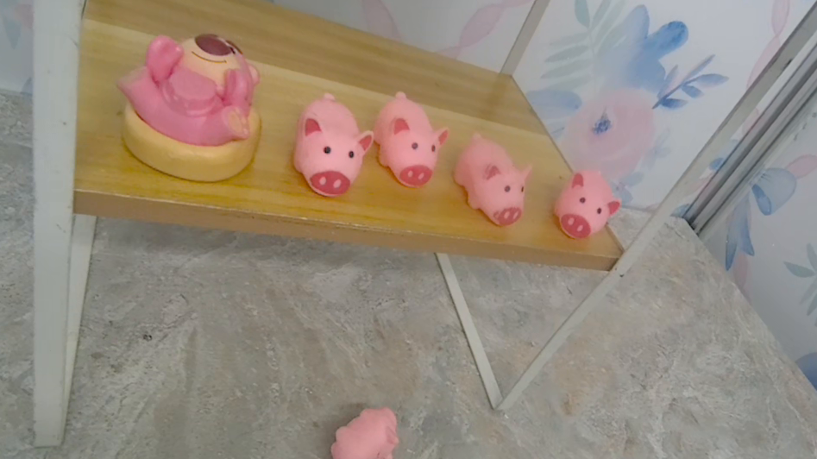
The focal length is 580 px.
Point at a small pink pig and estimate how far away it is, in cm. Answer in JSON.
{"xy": [330, 147], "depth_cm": 25.6}
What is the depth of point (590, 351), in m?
0.544
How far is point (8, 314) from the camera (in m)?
0.334
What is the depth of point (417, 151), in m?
0.292
